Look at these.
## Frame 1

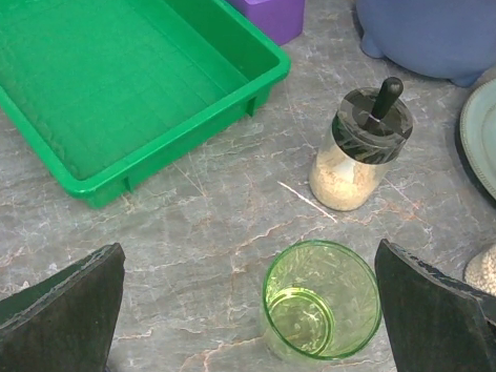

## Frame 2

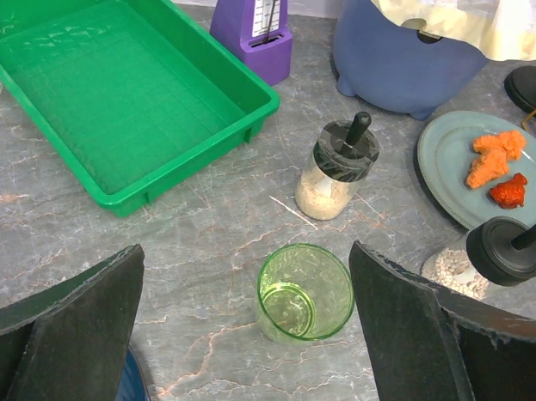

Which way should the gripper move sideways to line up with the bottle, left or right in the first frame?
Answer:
Right.
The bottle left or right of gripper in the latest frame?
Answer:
Right.
